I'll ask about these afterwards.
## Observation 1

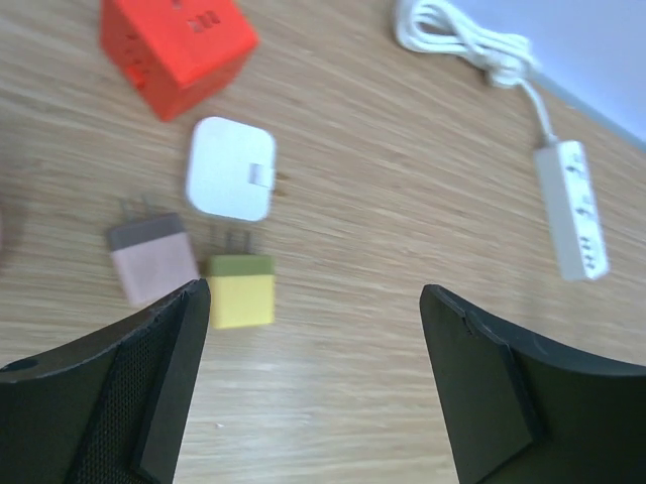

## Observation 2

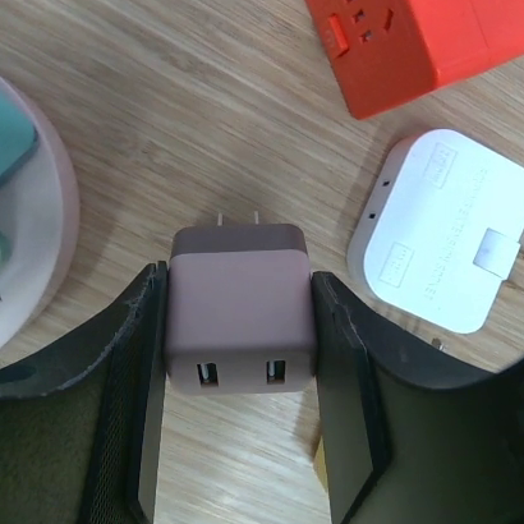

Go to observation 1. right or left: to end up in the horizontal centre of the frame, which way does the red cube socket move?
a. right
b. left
a

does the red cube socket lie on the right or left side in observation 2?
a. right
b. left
a

